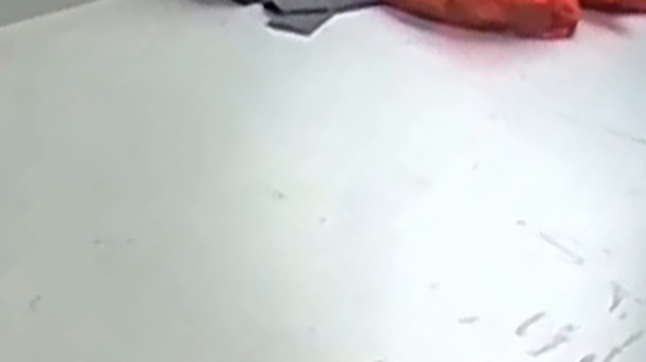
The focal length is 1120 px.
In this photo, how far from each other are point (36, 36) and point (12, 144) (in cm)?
18.6

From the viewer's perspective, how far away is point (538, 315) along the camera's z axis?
71.8 cm

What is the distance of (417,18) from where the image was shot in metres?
1.185

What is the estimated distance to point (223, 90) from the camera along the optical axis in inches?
37.71

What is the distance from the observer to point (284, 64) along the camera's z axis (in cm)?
102.1

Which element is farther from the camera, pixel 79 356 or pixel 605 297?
pixel 605 297

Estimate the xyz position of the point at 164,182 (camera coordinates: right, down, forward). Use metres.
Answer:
(-0.118, 0.001, 0.850)

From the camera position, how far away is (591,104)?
1.093 m

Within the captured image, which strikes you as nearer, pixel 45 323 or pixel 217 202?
pixel 45 323

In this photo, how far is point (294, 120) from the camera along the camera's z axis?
0.916 metres

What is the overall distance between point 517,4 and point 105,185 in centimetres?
52.4

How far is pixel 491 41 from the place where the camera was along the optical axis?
1.155 meters

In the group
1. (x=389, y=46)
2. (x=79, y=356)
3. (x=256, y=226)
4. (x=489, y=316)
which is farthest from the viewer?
(x=389, y=46)

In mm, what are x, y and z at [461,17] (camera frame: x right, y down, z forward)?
(146, -173, 1164)

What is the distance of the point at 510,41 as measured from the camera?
46.06 inches

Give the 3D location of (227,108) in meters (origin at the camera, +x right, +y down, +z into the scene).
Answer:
(-0.080, -0.060, 0.935)

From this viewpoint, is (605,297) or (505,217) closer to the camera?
(605,297)

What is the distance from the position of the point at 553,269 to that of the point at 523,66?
40.7 cm

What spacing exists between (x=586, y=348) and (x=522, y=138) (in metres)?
0.288

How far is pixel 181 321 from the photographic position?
2.362 ft

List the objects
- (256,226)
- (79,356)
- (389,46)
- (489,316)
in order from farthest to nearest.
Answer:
(389,46) → (256,226) → (489,316) → (79,356)

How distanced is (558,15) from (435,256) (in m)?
0.487

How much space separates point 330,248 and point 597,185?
0.780 feet
